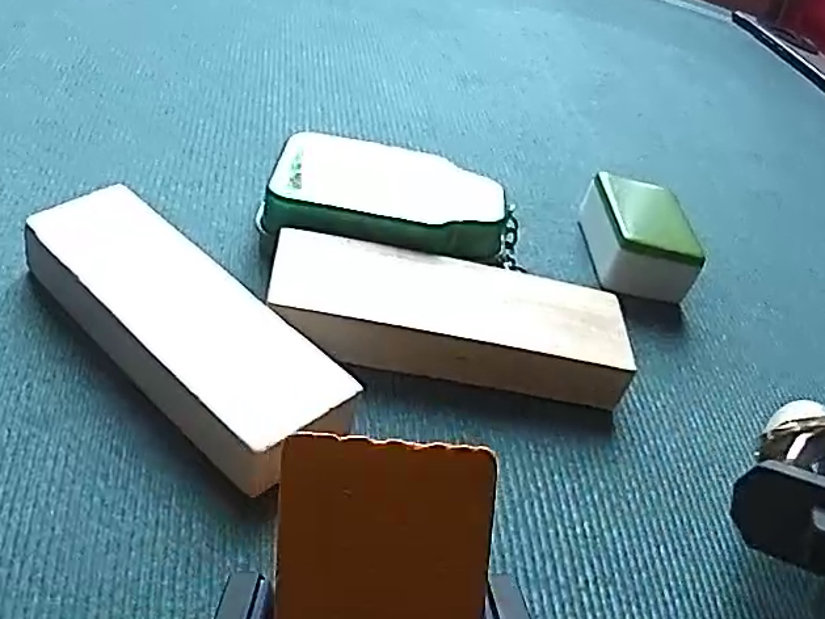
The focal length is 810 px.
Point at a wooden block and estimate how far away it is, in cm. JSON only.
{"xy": [236, 379], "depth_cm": 16.2}
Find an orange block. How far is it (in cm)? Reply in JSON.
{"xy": [382, 527], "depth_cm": 11.2}
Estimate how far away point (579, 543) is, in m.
0.169
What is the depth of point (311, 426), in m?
0.159
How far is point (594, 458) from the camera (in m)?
0.188
